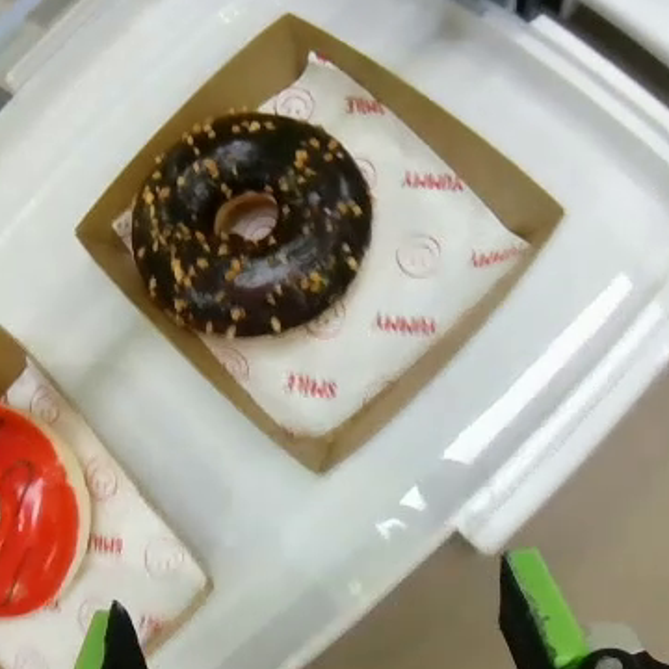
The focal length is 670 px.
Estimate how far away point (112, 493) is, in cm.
27.5
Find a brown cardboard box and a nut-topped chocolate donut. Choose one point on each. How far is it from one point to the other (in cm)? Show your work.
Brown cardboard box: pixel (270, 62), depth ≈ 25.7 cm
Nut-topped chocolate donut: pixel (223, 283), depth ≈ 23.5 cm
Difference across the image ≈ 9.8 cm
Depth difference = 25.7 - 23.5 = 2.2 cm
Straight-line distance = √(difference across the image² + depth difference²) = √(9.8² + 2.2²) = 10.0 cm
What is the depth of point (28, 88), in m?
0.306
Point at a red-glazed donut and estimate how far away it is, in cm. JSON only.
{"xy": [4, 571], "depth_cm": 24.8}
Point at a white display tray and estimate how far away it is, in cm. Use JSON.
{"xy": [301, 549], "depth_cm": 25.5}
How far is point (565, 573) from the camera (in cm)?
23.6
